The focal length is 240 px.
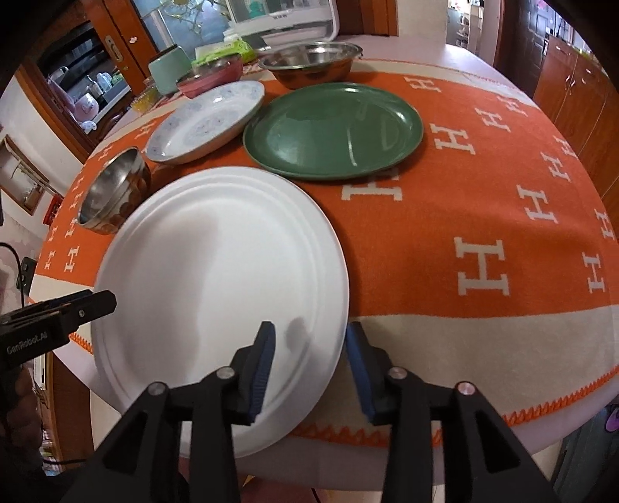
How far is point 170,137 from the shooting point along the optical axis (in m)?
0.263

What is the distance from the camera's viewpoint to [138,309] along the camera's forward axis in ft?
0.535

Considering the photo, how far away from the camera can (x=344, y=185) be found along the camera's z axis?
0.178 m

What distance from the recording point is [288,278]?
0.150 metres

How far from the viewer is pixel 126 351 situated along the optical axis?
14.5 cm

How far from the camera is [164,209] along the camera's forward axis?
0.184m

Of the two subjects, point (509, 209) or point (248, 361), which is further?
point (509, 209)

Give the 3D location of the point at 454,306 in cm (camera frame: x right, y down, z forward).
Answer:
(9.2, 2.6, 13.0)

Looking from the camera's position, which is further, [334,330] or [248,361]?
[334,330]

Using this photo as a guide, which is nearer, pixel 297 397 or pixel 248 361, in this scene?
pixel 248 361

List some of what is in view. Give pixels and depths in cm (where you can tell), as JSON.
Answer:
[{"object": "white dish rack", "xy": [282, 19]}, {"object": "mint container", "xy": [168, 73]}, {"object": "green plate", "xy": [332, 129], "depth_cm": 20.4}, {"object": "green packet", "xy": [226, 50]}]

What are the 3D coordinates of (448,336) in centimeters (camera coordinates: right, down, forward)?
(8.5, 4.3, 12.4)

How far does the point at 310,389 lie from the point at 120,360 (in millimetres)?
161

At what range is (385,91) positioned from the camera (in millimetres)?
206

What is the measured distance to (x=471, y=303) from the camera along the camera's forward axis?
12.8cm

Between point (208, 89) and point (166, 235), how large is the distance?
269mm

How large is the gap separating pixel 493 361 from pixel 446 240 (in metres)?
0.091

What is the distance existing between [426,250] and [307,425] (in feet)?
0.442
